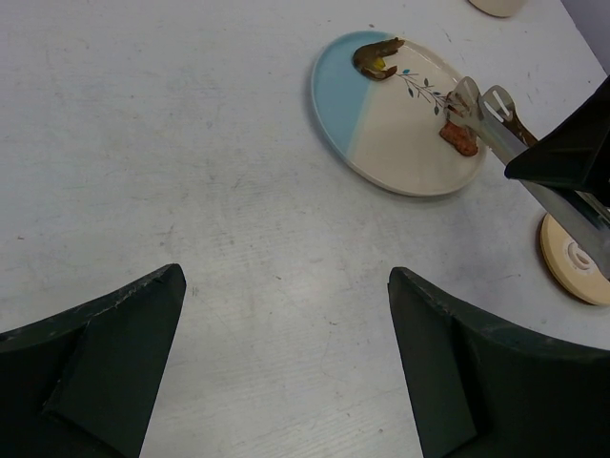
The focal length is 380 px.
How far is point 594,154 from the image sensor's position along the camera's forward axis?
0.23m

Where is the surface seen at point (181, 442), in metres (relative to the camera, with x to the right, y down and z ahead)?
(-0.077, 0.139, 0.245)

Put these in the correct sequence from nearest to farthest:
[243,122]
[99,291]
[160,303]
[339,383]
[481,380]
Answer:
[481,380] < [160,303] < [99,291] < [339,383] < [243,122]

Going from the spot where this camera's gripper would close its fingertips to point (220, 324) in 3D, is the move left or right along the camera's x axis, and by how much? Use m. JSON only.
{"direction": "left", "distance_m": 0.052}

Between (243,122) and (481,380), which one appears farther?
(243,122)

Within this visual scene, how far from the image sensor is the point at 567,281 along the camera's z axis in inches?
14.71

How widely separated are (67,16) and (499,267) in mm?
472

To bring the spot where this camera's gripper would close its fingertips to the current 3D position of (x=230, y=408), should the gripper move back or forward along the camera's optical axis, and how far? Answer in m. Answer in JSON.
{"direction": "forward", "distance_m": 0.111}

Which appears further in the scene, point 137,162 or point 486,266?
point 486,266

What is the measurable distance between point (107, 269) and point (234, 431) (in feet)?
0.48

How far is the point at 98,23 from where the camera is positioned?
0.34 m

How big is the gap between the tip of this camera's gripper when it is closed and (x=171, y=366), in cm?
15.8

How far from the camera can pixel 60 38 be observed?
326 millimetres

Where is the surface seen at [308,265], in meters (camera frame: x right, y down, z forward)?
(0.009, 0.028, 0.315)

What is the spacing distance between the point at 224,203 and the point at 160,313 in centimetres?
19.5

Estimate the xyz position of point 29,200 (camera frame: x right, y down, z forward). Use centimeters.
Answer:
(-19.7, -2.3, 27.2)

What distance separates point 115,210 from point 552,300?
416 mm

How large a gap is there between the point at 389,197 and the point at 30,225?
11.77 inches

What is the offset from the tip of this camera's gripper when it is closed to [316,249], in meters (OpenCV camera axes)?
(0.022, -0.002, 0.173)

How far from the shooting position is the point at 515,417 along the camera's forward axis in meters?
0.06

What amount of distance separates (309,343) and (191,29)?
32.1 centimetres

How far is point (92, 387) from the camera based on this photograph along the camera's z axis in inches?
3.41

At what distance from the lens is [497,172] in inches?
16.48

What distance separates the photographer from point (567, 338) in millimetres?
363

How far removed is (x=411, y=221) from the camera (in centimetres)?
36.1

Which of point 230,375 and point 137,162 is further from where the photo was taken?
point 137,162

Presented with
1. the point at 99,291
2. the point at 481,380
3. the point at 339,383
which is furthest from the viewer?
the point at 339,383
